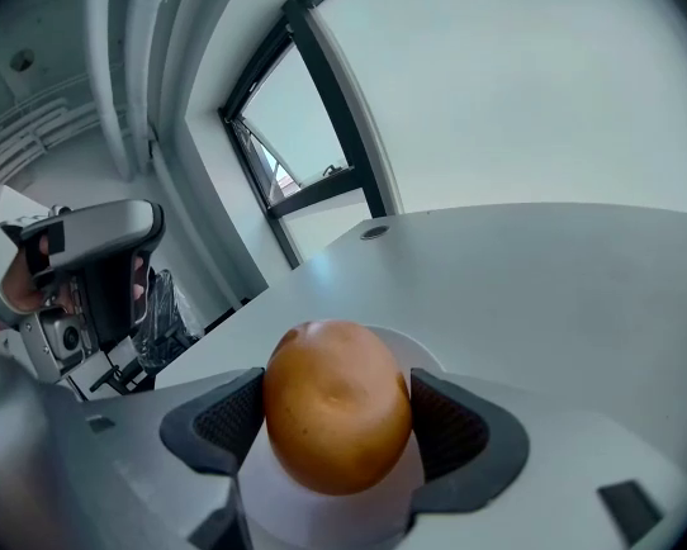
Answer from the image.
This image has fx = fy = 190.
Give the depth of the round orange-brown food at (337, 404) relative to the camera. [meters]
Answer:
roughly 0.063 meters
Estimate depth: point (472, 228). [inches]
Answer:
roughly 11.0 inches
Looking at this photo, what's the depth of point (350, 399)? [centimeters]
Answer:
roughly 6.4 centimeters
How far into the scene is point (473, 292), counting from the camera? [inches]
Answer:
roughly 6.7 inches
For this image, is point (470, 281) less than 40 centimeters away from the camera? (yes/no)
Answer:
yes
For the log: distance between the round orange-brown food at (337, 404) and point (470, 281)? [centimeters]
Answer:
roughly 18.4 centimeters
